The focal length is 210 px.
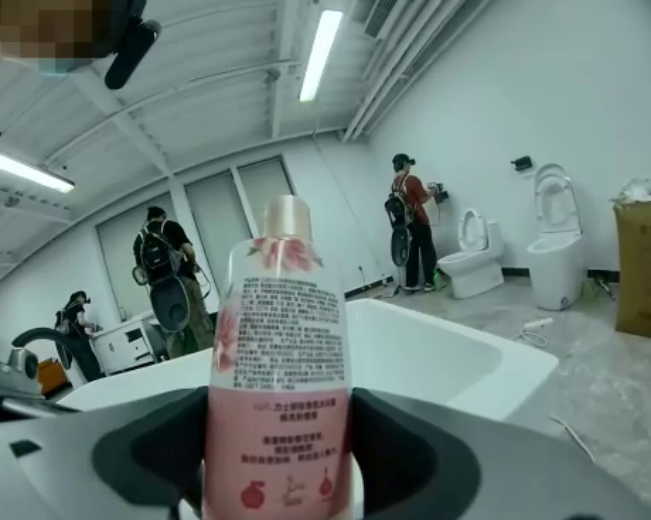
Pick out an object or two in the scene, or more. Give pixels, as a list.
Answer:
- bottle (280, 348)

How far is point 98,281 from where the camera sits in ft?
7.798

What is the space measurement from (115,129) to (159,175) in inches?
42.19

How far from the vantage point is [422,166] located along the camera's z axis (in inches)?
113.64

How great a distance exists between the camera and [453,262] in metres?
2.013

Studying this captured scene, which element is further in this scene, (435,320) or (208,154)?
(208,154)

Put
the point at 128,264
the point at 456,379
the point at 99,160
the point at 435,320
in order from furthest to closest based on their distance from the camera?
the point at 128,264, the point at 99,160, the point at 435,320, the point at 456,379

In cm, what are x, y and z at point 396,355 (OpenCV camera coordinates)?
(23.3, 29.1, 63.4)

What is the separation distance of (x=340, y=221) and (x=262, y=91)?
216.7cm

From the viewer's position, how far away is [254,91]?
7.308 feet

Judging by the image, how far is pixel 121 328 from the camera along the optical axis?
80.33 inches

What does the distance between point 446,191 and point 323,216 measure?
1.796 meters

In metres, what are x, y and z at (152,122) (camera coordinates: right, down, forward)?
(-1.911, -1.721, 1.826)

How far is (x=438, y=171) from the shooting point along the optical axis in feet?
8.837

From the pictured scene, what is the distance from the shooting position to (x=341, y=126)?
11.274 feet

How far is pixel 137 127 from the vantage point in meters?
1.722

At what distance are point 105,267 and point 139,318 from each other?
1.409 meters

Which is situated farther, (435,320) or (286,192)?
(286,192)
